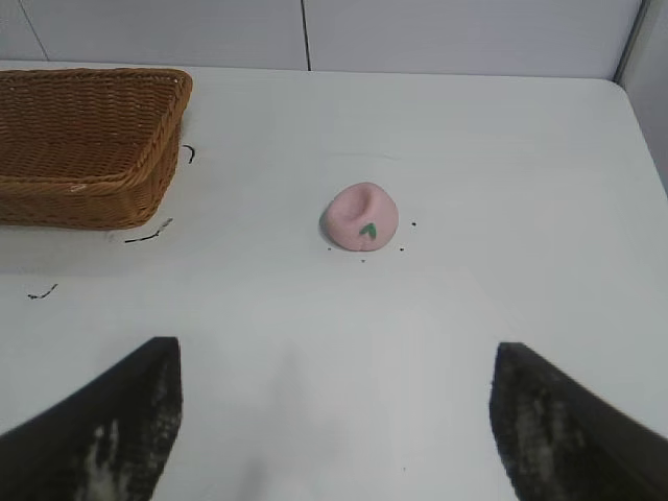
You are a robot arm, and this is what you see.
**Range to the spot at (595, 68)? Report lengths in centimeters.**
66.5 cm.

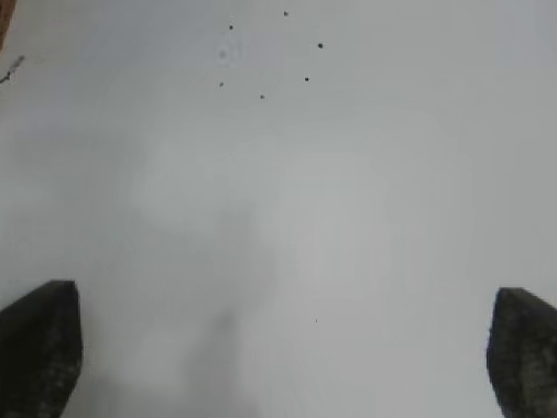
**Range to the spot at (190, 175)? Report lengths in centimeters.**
39.7 cm.

